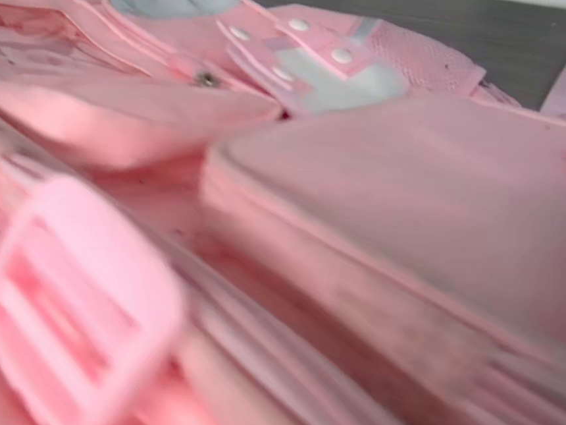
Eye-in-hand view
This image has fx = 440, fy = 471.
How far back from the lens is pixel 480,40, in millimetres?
422 mm
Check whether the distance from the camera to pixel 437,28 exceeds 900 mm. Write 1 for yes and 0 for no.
0
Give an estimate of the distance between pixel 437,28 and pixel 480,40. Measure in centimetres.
3.3 cm
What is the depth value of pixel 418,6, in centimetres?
44.9 cm
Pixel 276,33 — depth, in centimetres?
32.4 cm
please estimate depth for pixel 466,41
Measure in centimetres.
42.1 cm
